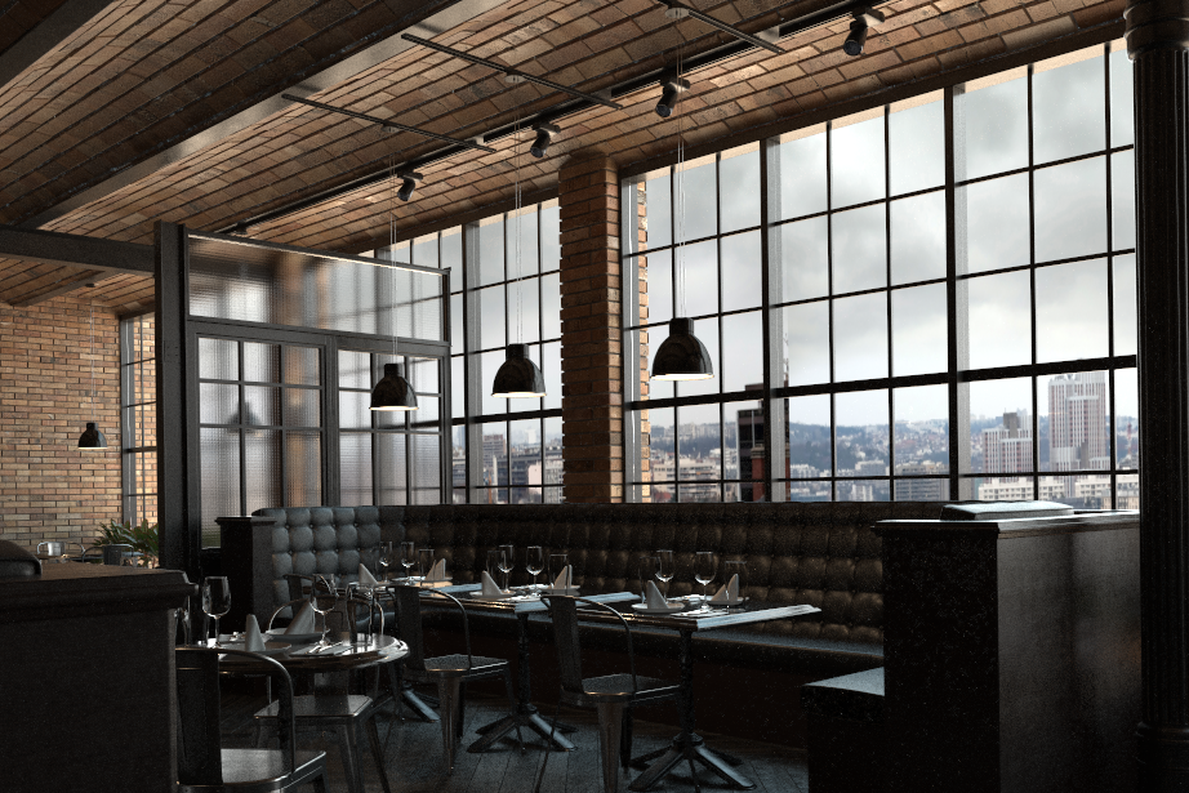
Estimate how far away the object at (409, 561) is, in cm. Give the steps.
Edge pixels: (407, 540), (409, 577)
Actual size ≈ 21.4 cm
Apparent size = √((409 - 407)² + (577 - 540)²) = 37 px
Focal length ≈ 1140 px
Depth = focal length · actual size / apparent size = 1140 · 21.4 / 37 = 659.4 cm
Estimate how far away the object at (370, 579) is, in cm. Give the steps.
Edge pixels: (359, 562), (386, 582)
Actual size ≈ 19.2 cm
Apparent size = √((386 - 359)² + (582 - 562)²) = 34 px
Depth = focal length · actual size / apparent size = 1140 · 19.2 / 34 = 643.8 cm
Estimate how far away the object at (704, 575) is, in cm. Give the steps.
Edge pixels: (705, 550), (705, 606)
Actual size ≈ 24.5 cm
Apparent size = 606 - 550 = 56 px
Depth = focal length · actual size / apparent size = 1140 · 24.5 / 56 = 498.8 cm
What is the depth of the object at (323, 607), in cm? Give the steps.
Edge pixels: (324, 575), (324, 638)
Actual size ≈ 22.0 cm
Apparent size = 638 - 575 = 63 px
Depth = focal length · actual size / apparent size = 1140 · 22.0 / 63 = 398.1 cm
